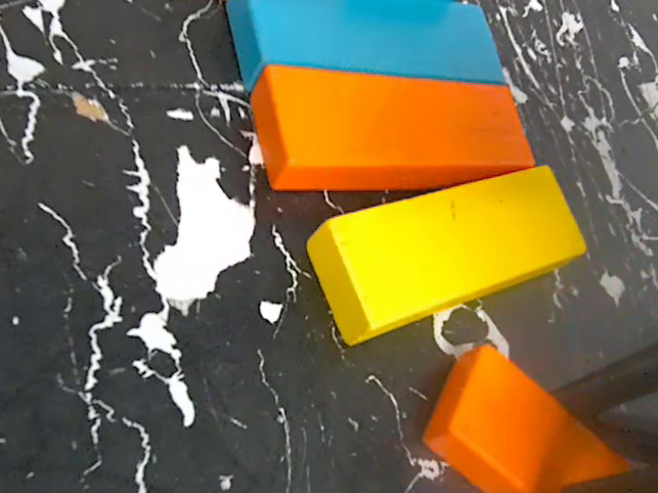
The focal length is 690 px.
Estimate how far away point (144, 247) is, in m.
0.168
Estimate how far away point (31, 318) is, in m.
0.151
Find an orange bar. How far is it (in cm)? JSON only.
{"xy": [351, 131], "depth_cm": 19.2}
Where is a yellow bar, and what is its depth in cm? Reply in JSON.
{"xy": [405, 259], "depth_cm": 18.5}
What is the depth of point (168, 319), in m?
0.165
